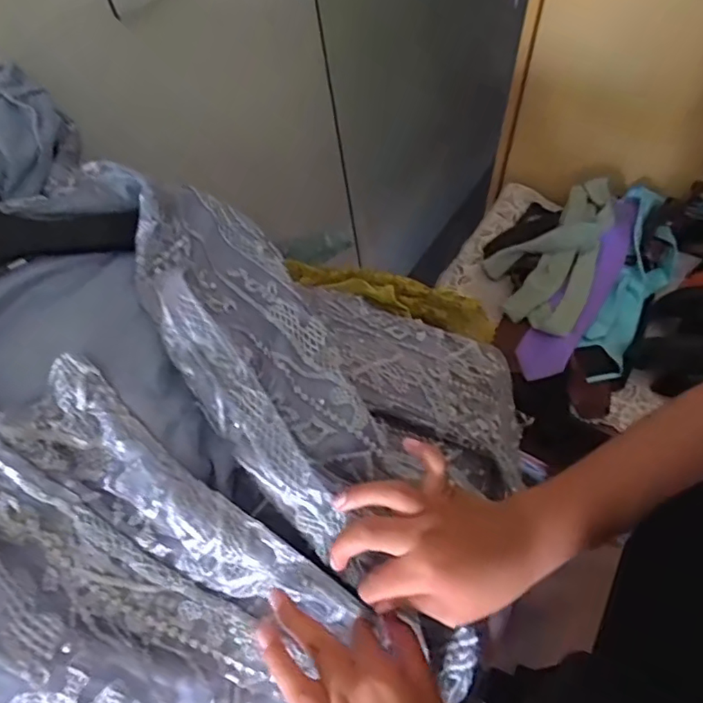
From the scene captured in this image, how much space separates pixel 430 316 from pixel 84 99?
631 millimetres

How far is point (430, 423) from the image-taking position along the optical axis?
534 mm

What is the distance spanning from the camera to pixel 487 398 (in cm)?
59.5

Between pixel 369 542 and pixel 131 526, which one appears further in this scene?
pixel 131 526

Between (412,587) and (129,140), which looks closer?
(412,587)

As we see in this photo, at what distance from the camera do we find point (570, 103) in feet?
2.75

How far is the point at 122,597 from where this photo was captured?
0.36 m

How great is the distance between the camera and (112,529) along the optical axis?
0.36 meters

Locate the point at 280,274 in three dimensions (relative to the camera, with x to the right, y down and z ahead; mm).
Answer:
(-62, -68, 481)

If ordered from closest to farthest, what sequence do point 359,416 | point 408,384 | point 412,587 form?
point 412,587, point 359,416, point 408,384

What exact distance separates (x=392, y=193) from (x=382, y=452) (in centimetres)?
99.2

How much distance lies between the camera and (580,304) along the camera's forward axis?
0.76 meters

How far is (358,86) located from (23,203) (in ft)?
2.93

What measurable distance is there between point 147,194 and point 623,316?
66.5 centimetres

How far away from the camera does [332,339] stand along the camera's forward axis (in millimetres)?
525

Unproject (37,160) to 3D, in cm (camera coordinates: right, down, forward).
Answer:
(-24.0, -14.6, 41.9)

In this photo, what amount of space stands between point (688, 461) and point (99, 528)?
1.196ft

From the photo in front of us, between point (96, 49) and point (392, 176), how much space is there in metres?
0.68

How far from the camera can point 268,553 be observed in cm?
36.3

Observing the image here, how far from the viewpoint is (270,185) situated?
3.103 feet

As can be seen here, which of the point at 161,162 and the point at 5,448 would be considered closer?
the point at 5,448

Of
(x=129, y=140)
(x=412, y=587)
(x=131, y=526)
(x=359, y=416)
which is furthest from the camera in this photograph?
(x=129, y=140)

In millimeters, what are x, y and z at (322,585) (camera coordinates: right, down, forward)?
(-20, 158, 372)
